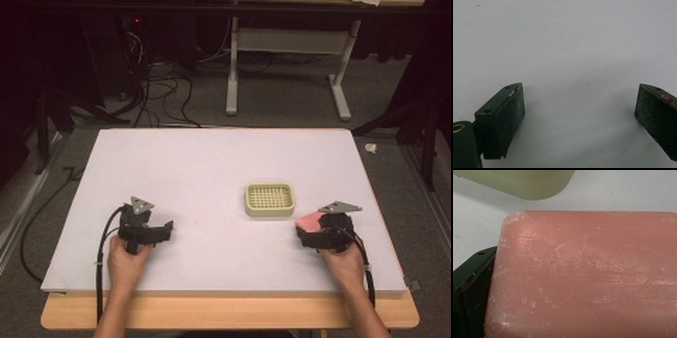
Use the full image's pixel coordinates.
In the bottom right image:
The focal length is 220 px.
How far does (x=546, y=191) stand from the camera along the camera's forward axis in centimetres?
12.0

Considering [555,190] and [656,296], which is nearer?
[656,296]

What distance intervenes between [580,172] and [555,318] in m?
0.100

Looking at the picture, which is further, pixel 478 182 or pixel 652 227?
pixel 478 182

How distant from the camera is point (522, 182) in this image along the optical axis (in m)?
0.114

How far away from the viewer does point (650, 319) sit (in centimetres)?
6.0

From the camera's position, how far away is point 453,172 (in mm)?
132

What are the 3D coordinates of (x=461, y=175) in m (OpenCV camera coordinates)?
(-0.063, -0.048, 0.132)

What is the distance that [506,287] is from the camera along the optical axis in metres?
0.066

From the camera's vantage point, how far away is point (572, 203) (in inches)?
4.80

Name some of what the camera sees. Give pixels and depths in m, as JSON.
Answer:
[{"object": "pink soap bar", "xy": [599, 281], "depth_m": 0.065}]

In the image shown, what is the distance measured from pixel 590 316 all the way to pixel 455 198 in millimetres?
109

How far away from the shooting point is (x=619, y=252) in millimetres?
69

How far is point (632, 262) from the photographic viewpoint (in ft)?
0.220

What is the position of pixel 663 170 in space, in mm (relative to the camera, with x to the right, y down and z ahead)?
(62, -52, 131)

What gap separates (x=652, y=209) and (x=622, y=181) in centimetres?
2.6

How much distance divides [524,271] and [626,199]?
0.267 feet
